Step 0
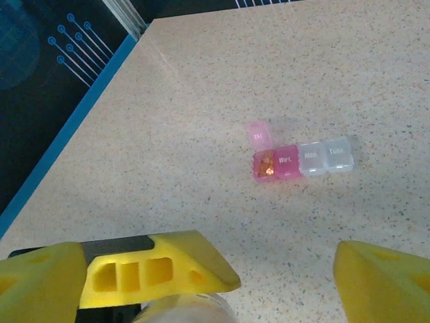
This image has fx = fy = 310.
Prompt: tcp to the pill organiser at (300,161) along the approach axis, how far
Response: 25.1 centimeters.

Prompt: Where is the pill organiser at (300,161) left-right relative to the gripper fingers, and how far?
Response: 11.0 centimeters to the right.

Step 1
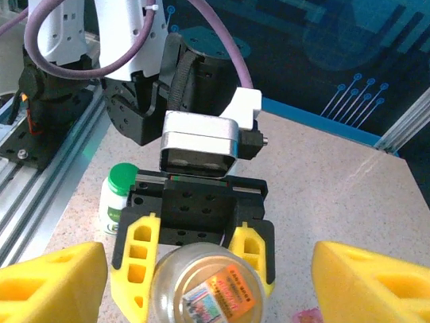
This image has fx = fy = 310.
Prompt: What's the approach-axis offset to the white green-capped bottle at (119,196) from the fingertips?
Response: 22.8 centimeters.

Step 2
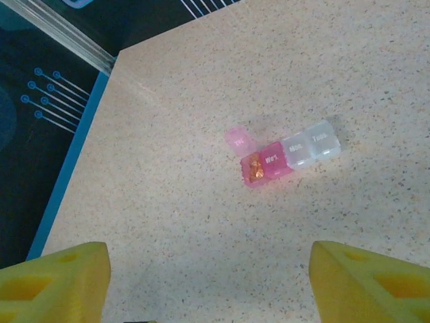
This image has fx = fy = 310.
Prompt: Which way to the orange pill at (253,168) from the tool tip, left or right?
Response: Right.

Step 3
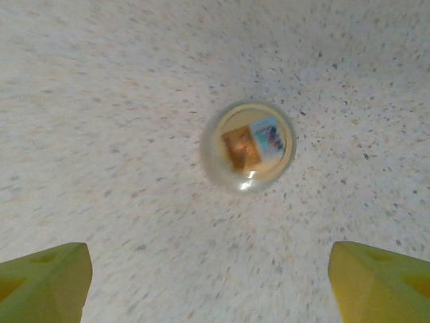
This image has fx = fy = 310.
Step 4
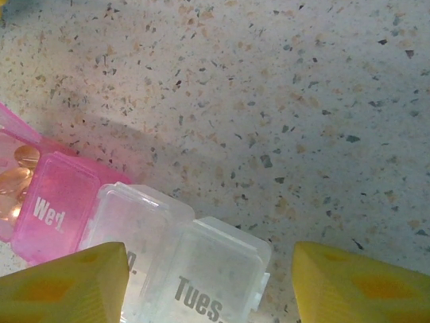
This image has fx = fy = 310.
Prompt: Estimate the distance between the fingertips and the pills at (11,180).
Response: 8.0 centimeters.

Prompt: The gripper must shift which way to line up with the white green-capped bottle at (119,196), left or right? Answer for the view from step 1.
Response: Left.

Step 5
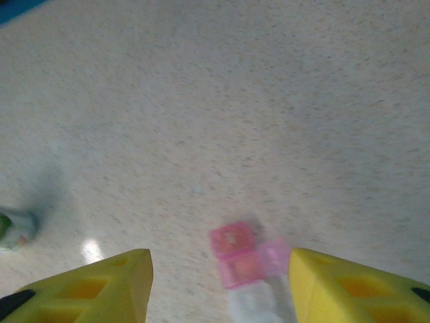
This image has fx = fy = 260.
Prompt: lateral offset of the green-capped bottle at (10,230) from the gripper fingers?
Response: 22.2 centimeters to the left.

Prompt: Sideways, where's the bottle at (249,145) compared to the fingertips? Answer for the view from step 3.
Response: 3.1 centimeters to the right.

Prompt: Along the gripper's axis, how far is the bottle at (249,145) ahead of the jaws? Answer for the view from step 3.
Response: 14.2 centimeters.

